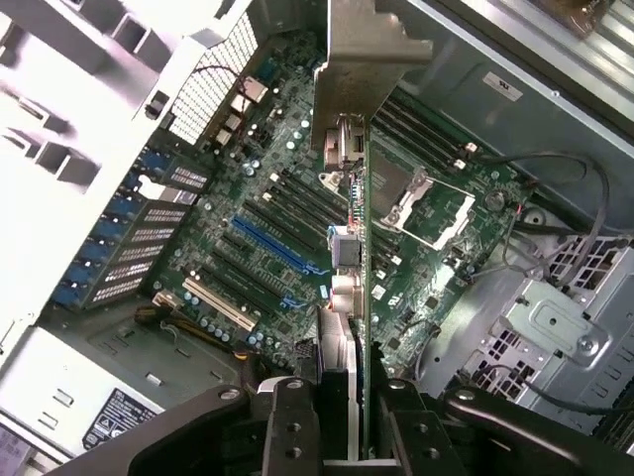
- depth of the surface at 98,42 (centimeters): 41.8
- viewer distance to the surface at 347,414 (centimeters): 11.3
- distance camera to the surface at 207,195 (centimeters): 40.8
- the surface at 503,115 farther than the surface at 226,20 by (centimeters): 6.1
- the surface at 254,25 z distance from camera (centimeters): 32.6
